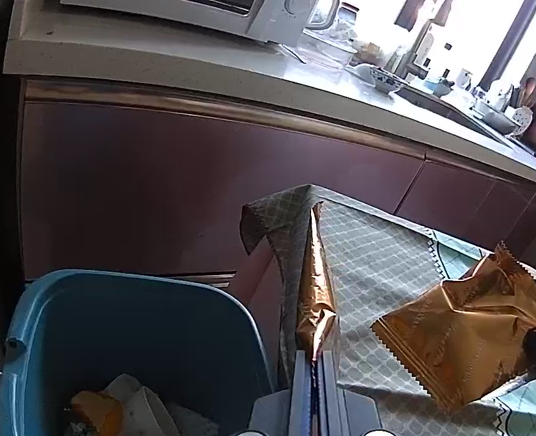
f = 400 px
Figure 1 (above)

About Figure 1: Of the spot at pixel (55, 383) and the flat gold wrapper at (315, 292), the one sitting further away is the spot at pixel (55, 383).
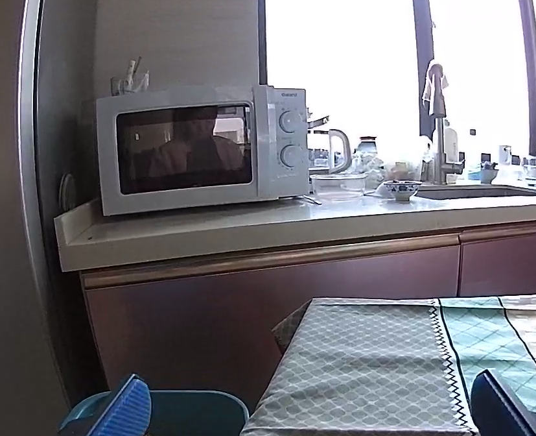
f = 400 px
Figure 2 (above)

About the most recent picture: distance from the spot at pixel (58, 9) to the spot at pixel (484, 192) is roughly 1364mm
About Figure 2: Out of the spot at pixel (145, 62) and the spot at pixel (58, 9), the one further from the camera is the spot at pixel (145, 62).
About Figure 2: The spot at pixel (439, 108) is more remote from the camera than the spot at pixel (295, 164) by 214mm.
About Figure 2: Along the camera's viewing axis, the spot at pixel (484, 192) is 1264mm out.
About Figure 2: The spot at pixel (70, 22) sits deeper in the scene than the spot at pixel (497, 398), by 640mm.
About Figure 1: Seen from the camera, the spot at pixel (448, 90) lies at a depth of 1393mm.
